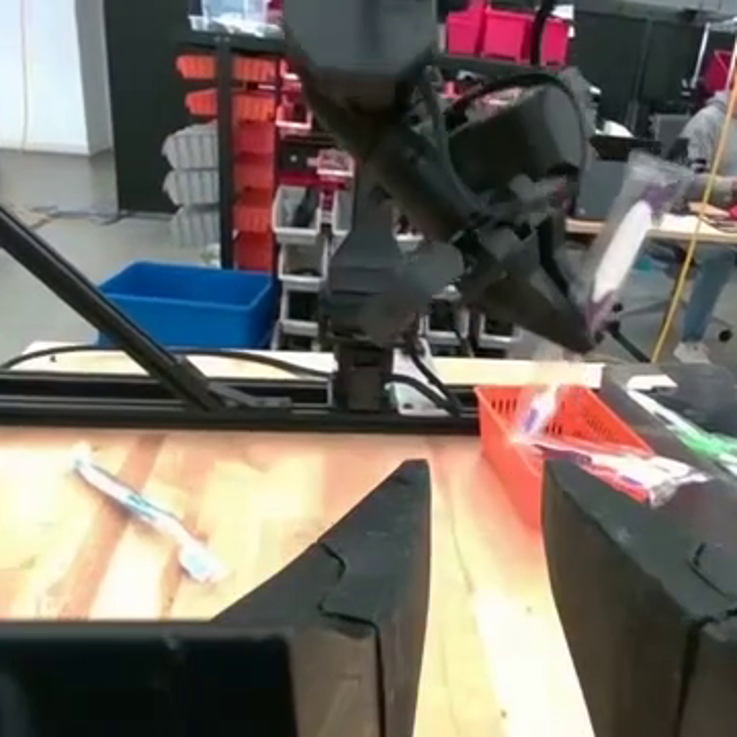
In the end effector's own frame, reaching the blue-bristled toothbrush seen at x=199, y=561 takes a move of 15.7 centimetres to the left, 21.7 centimetres down and 27.0 centimetres forward.
